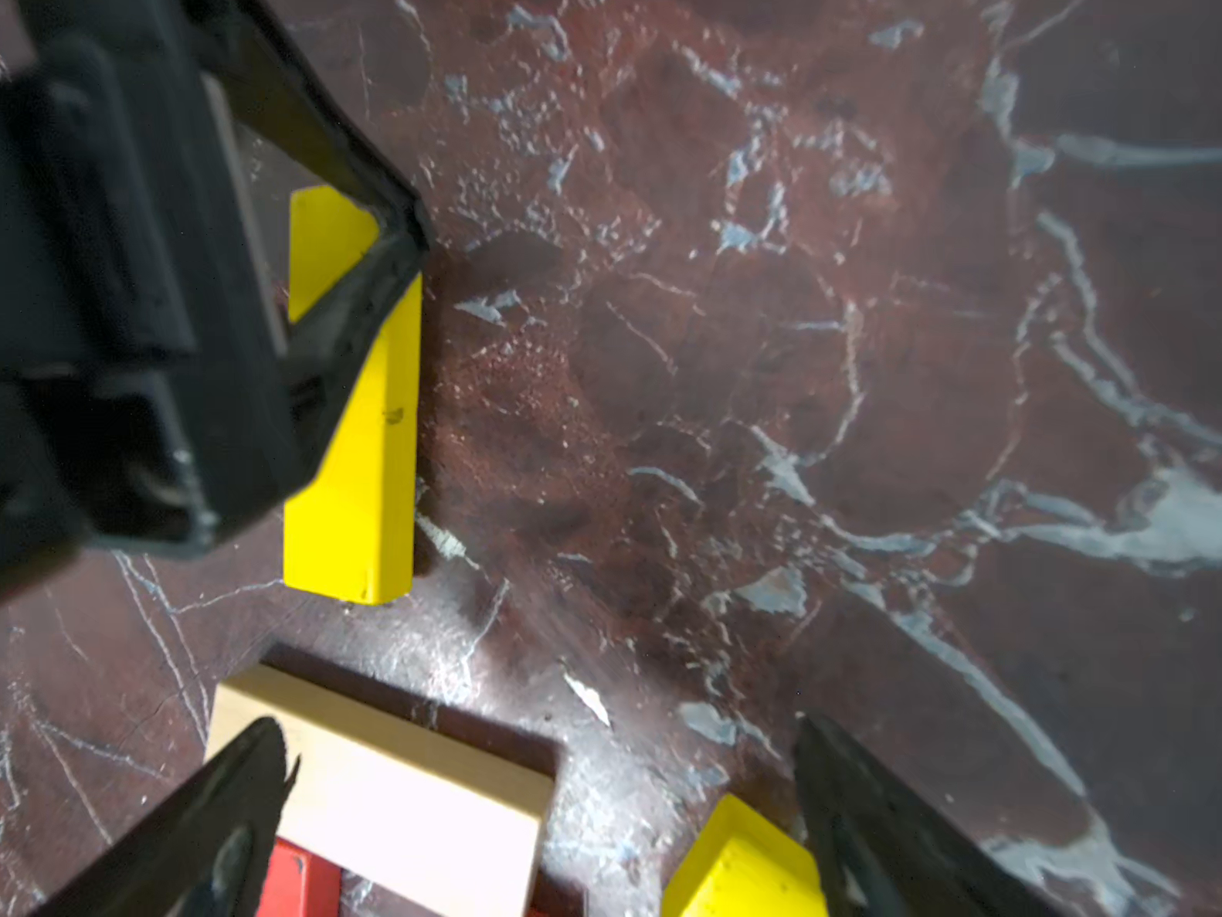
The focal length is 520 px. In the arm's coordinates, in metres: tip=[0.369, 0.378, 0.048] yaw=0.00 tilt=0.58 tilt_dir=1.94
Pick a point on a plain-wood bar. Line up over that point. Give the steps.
Plain-wood bar: at (385, 783)
Going straight down, the gripper lands at: (570, 678)
Error right in the picture ~ -0.042 m
Error up in the picture ~ -0.022 m
Picture right, in the arm's axes = (cos(yaw), sin(yaw)) = (cos(0.00), sin(0.00)) = (1.000, 0.000)
Picture up, in the arm's axes = (-sin(yaw), cos(yaw)) = (0.000, 1.000)
Move = error right * picture right + error up * picture up = -0.042 * (1.000, 0.000) + (-0.022) * (0.000, 1.000) = (-0.042, -0.022) m
New position = tip + move = (0.369, 0.378) + (-0.042, -0.022) = (0.327, 0.356) m
Distance to move = sqrt((-0.042)**2 + (-0.022)**2) = 0.047 m
Lined up to begin with (within 0.02 m)? 0.047 >= 0.02, so no
